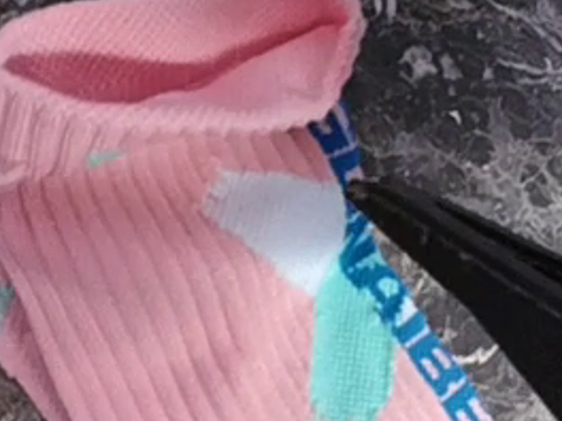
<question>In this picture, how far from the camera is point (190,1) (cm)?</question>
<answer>12.9 centimeters.</answer>
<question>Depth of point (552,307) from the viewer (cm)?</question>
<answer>10.2 centimeters.</answer>
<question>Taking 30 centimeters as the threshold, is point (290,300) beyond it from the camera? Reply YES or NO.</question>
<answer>NO.</answer>
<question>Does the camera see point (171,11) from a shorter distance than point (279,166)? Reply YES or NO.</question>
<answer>YES.</answer>
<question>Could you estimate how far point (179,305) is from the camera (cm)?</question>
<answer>13.7 centimeters.</answer>
